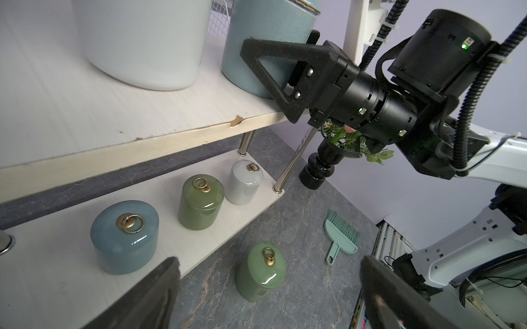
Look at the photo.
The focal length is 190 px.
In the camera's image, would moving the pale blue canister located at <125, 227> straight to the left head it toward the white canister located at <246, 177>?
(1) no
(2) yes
(1)
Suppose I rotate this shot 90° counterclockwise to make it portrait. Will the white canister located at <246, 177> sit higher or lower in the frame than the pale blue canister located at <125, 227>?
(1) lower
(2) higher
(2)
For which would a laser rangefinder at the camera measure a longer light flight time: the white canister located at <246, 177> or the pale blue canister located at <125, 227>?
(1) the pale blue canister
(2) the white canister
(2)
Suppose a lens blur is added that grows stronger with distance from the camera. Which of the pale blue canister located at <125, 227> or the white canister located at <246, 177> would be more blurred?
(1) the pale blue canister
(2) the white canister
(2)
